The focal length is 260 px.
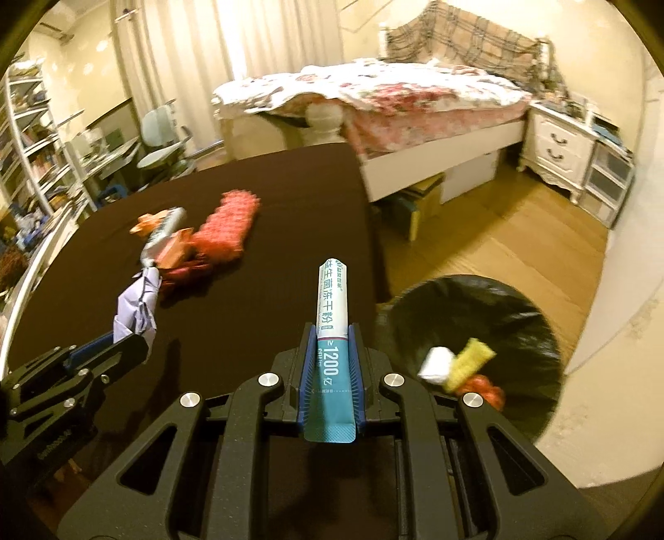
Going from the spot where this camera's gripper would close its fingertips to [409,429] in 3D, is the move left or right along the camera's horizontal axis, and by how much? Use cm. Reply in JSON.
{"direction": "right", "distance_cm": 1.9}

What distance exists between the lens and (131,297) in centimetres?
13.2

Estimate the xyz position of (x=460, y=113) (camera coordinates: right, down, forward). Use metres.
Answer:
(0.523, -0.639, 0.818)

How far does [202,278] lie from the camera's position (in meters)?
0.225

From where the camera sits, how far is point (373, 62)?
1821 millimetres

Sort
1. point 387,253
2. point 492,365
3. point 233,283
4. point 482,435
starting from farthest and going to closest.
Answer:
point 387,253 → point 492,365 → point 233,283 → point 482,435

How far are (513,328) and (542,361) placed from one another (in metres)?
0.071

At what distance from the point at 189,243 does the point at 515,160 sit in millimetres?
2156

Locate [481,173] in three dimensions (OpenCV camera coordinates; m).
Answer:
(0.862, -0.553, 1.237)

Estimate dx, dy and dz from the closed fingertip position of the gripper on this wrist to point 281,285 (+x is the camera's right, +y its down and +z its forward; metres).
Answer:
(-0.043, -0.023, 0.077)

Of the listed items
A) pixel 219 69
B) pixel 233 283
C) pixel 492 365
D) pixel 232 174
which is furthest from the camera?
pixel 219 69

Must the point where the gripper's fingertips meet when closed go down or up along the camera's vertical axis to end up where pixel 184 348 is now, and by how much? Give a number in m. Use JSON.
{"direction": "down", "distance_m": 0.028}

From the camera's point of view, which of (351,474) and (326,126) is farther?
(326,126)

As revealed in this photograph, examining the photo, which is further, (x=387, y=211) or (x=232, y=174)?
(x=387, y=211)

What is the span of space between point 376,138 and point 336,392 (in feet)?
2.466

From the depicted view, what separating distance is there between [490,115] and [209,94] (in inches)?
101.47

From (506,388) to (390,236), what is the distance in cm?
87.7

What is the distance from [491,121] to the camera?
0.965 m

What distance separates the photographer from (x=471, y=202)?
47.56 inches

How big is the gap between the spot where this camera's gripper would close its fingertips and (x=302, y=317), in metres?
0.058

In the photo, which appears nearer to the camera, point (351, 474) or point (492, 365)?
point (351, 474)

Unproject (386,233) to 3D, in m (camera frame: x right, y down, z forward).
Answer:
(0.235, -0.154, 1.109)

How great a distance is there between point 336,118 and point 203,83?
245.0 centimetres

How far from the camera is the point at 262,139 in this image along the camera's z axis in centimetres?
105.8

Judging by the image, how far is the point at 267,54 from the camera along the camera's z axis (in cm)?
201.4

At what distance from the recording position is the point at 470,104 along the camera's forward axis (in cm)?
79.7

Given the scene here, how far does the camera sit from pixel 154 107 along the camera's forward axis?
67.70 inches
